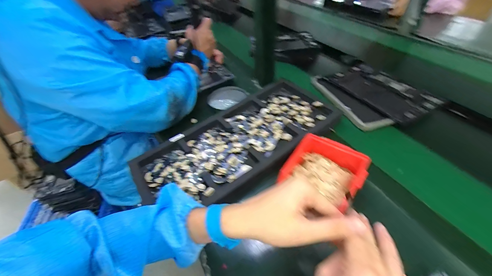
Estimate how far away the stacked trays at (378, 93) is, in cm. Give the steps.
Opposite edges: (312, 77), (444, 102)
Physical size ≈ 37.8 cm
Size in pixels = √((444 − 312)² + (102 − 77)²) = 134 px
Focal length ≈ 220 px
Depth = focal length × physical size ÷ size in pixels = 220 × 37.8 ÷ 134 = 62.1 cm
